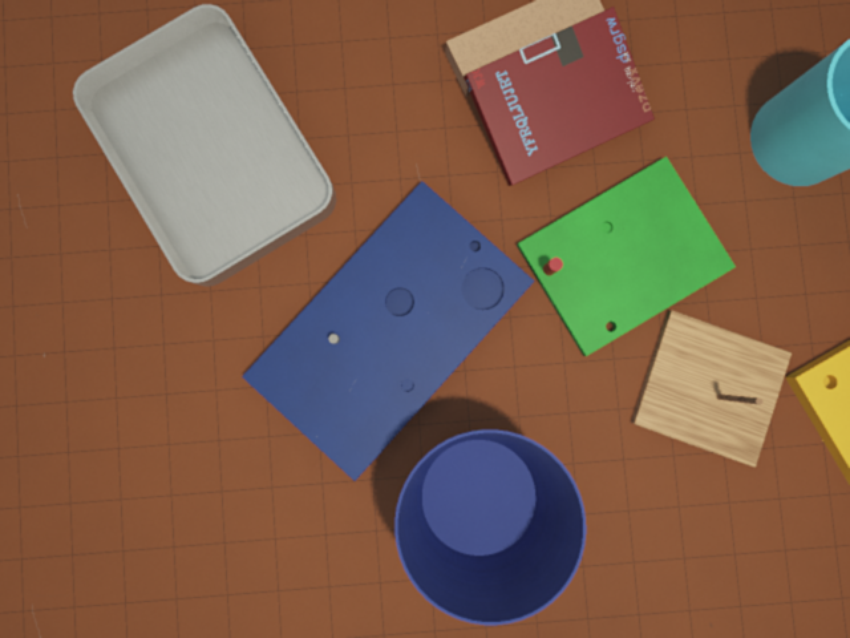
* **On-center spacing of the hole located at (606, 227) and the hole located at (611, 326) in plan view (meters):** 0.078
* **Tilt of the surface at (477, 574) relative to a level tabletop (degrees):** 79
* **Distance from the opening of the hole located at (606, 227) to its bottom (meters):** 0.004
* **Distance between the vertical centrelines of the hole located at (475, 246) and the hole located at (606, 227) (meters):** 0.104
